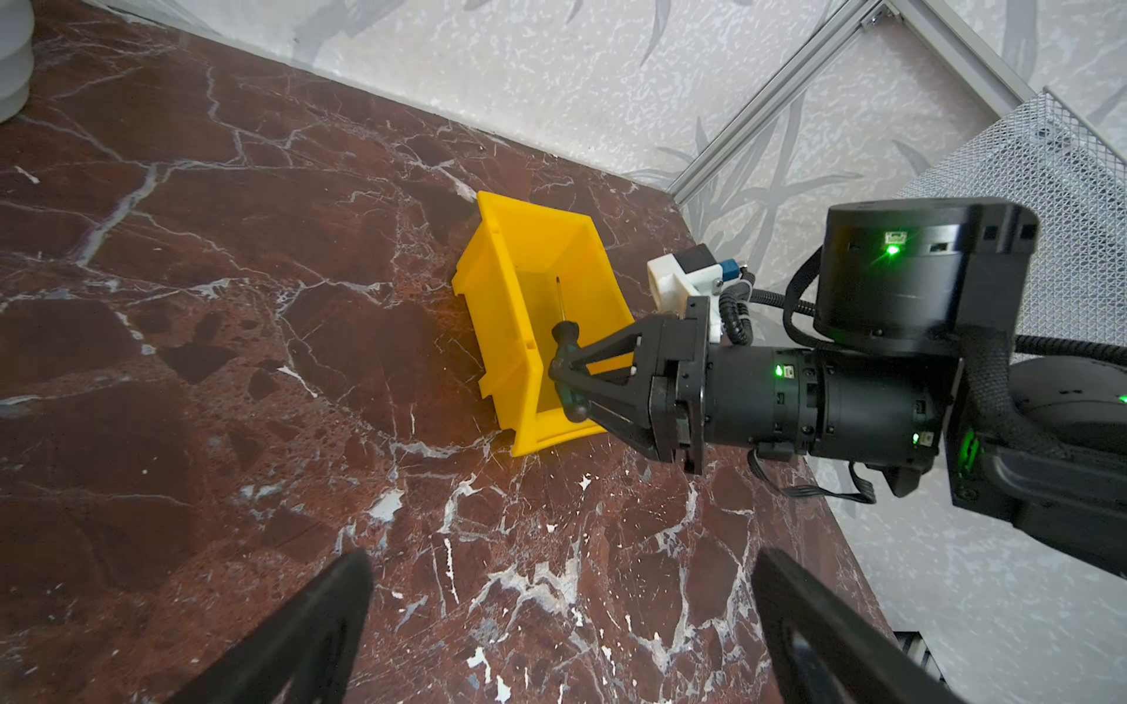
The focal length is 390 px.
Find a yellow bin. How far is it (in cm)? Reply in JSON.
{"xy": [505, 286], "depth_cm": 27.4}
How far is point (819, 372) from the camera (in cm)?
20.7
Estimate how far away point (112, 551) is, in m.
0.173
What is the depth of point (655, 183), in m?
0.732
